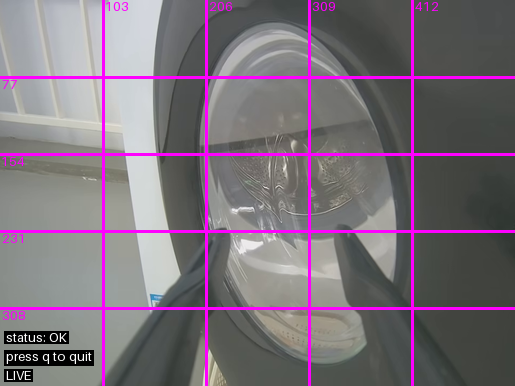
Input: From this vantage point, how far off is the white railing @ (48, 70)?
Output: ~1.149 metres.
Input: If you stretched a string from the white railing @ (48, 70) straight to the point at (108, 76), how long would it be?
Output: ~0.255 metres.
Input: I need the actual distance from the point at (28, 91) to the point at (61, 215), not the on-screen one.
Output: ~0.618 metres.
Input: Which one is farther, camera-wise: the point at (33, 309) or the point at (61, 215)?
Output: The point at (61, 215).
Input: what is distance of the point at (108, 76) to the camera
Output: ~1.135 metres.
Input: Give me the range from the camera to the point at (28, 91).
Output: ~1.198 metres.
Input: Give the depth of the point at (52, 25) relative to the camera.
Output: ~1.070 metres.
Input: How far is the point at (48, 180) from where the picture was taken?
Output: ~1.249 metres.
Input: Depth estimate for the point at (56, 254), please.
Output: ~0.839 metres.
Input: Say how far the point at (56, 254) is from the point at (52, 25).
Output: ~0.898 metres.
